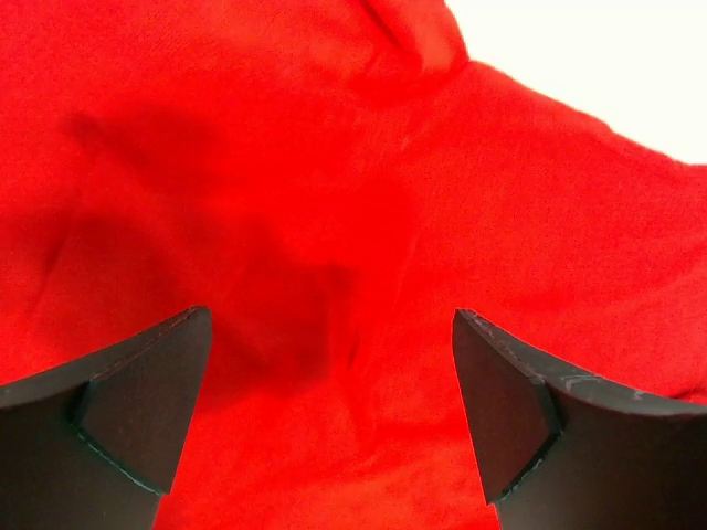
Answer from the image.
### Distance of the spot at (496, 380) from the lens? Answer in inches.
I'd say 4.1 in.

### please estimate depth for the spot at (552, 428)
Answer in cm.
7.5 cm.

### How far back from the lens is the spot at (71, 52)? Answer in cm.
Approximately 14.6 cm.

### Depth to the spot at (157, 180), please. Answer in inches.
I'd say 6.8 in.

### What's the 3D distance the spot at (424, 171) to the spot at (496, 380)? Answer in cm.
Close to 13.0 cm.

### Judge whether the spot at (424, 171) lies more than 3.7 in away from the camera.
yes

